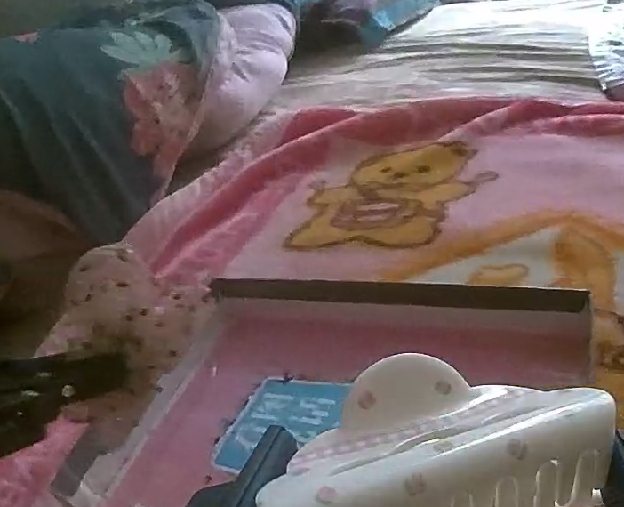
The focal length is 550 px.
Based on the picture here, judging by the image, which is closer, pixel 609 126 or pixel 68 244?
pixel 609 126

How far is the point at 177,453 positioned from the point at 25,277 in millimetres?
417

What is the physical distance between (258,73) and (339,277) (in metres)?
0.563

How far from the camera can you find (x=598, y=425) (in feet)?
0.315

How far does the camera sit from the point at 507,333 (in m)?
0.343

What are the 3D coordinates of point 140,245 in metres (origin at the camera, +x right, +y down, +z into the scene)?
(-0.198, -0.012, 0.604)

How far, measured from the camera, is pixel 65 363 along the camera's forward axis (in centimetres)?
23.1

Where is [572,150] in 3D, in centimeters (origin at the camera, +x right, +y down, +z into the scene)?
(27.8, -11.8, 53.9)

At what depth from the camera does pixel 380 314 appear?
0.392 meters

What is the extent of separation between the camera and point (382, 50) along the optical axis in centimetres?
121.0

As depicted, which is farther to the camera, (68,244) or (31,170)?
(68,244)

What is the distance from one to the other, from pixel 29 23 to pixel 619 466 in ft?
5.716

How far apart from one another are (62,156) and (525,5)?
1334 mm

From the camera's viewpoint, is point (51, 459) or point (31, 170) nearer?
point (51, 459)

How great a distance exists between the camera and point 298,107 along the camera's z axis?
3.211 feet

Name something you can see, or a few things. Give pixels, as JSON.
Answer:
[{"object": "bow", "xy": [125, 295]}]

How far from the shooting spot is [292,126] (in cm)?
76.1

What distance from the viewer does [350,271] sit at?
47.2 cm
